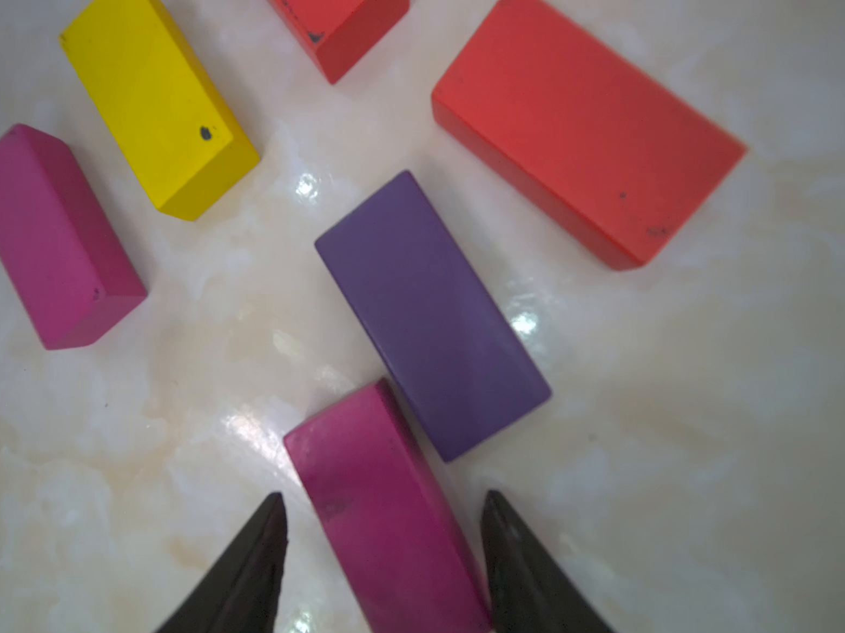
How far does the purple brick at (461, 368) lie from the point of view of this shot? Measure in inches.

Approximately 3.3 inches.

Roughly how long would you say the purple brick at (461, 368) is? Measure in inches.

Approximately 2.3 inches.

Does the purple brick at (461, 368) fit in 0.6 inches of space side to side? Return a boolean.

False

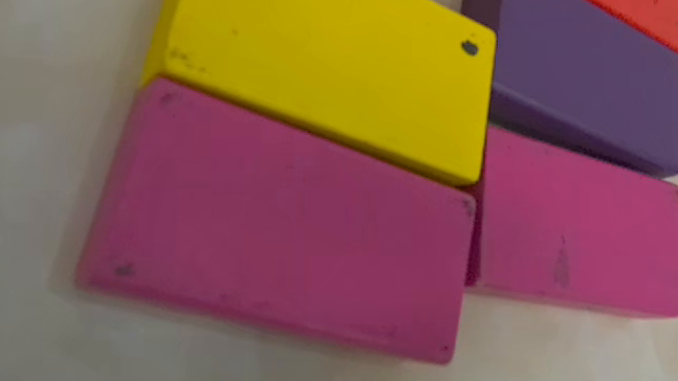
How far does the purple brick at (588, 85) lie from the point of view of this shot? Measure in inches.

Approximately 6.1 inches.

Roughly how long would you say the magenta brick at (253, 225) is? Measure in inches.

Approximately 2.3 inches.

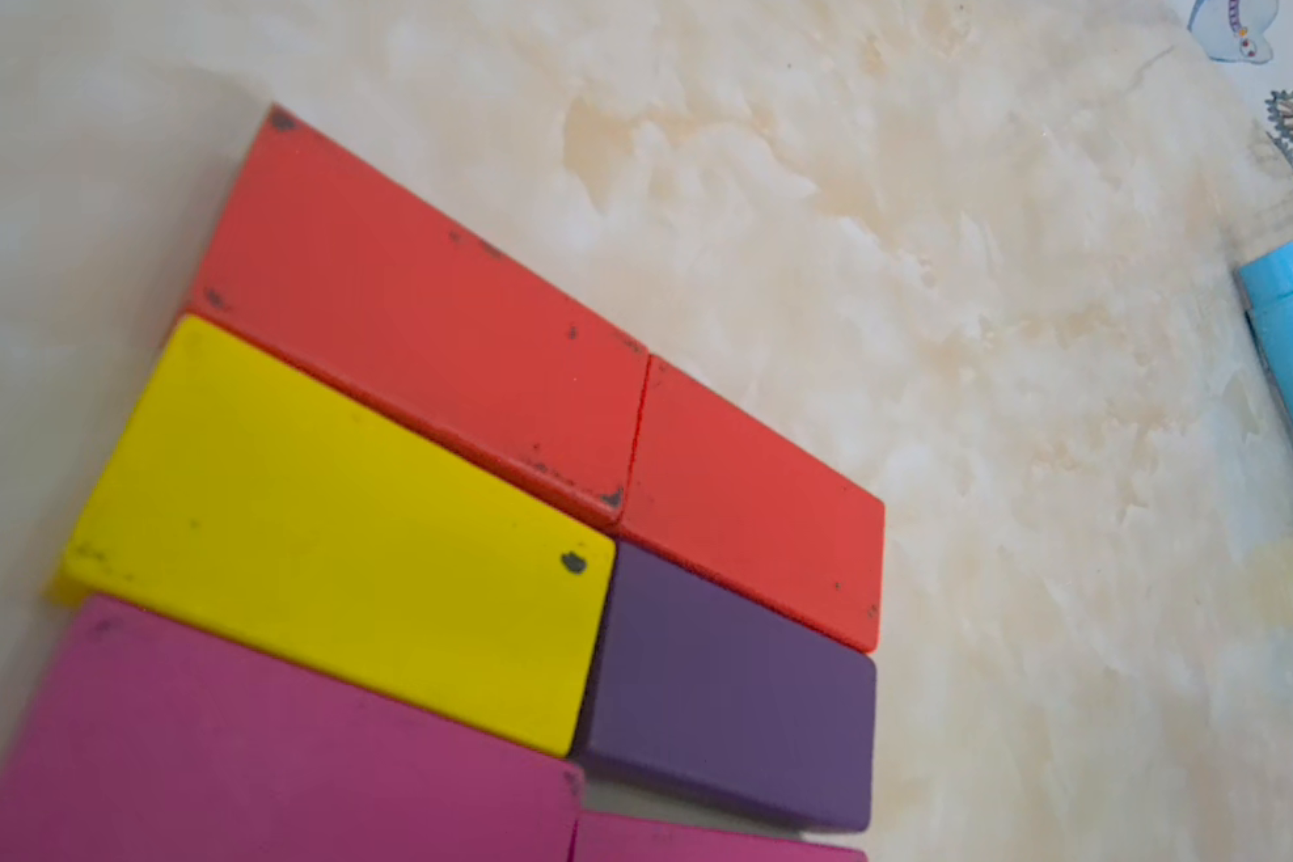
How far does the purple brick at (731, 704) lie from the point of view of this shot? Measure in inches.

Approximately 5.3 inches.

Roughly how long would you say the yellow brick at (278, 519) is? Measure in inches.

Approximately 2.3 inches.

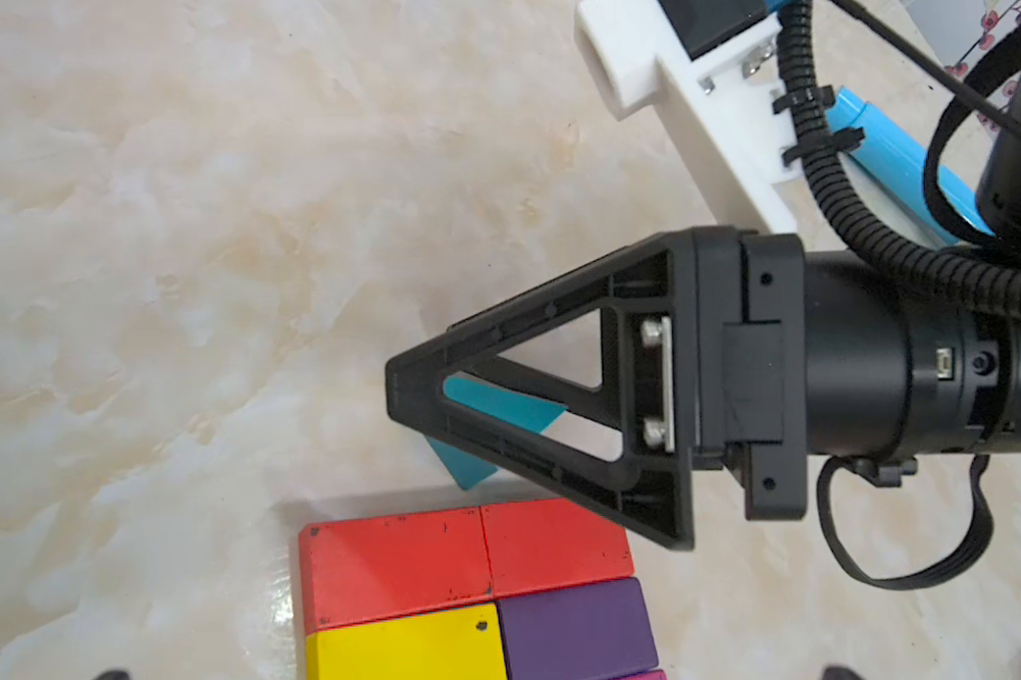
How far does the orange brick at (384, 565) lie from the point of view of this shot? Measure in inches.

Approximately 8.5 inches.

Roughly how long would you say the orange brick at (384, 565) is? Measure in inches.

Approximately 2.4 inches.

